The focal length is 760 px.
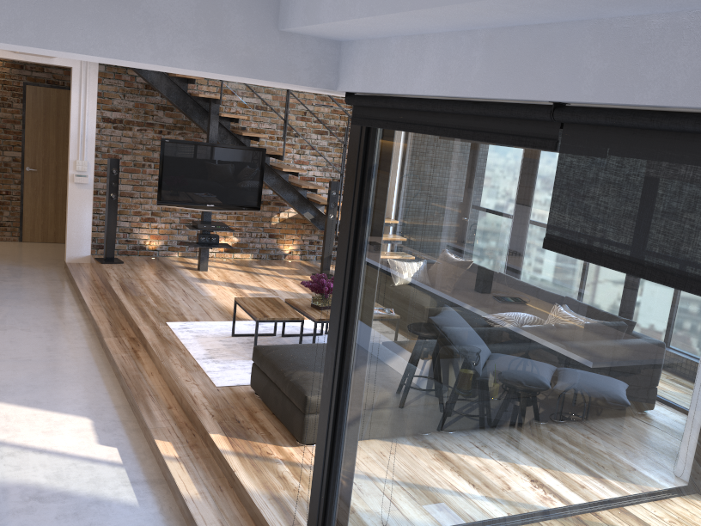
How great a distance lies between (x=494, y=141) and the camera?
7.09ft

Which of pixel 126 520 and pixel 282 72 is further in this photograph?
pixel 126 520

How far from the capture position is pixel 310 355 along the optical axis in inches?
202

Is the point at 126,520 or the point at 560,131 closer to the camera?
the point at 560,131

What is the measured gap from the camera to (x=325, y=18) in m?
2.45

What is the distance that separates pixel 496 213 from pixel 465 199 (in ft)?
0.58

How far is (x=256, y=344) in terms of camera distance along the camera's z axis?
6.05 metres

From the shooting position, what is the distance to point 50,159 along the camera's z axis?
10.6m

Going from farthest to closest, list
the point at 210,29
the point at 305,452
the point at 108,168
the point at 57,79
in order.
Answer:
the point at 57,79
the point at 108,168
the point at 305,452
the point at 210,29

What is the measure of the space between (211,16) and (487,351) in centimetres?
150

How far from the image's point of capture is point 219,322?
276 inches

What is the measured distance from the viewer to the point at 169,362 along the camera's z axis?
583 cm

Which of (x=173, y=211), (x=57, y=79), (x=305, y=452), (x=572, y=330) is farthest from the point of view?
(x=57, y=79)

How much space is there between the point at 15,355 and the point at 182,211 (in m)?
3.79

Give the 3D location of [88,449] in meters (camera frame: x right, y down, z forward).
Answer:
(-1.60, 1.14, 4.70)

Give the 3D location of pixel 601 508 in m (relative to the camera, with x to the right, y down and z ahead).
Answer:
(0.64, 0.62, 1.88)

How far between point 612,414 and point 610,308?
0.87ft

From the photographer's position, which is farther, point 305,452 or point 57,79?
point 57,79

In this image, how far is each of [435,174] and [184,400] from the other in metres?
3.17

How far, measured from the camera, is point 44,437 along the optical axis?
15.8 feet

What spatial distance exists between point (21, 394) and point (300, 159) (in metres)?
5.55

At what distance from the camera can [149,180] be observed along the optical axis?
9451mm

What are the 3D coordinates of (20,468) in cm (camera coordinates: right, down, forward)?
(-188, 117, 438)
